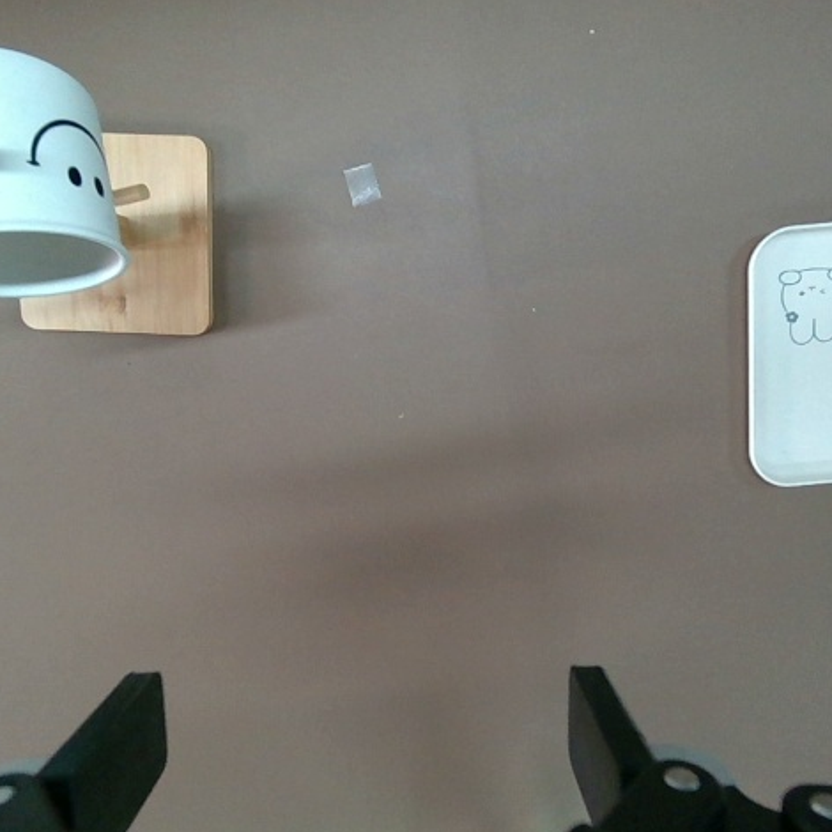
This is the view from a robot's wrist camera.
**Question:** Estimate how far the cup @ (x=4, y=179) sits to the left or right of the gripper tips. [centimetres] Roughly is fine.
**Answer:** 16 cm to the left

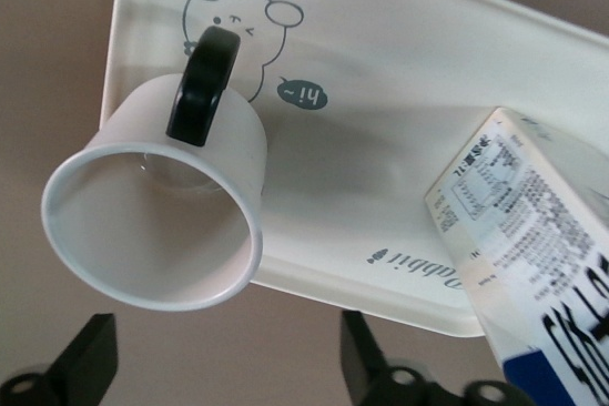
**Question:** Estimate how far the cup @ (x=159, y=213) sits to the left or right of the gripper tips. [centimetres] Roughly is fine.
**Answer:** 5 cm to the left

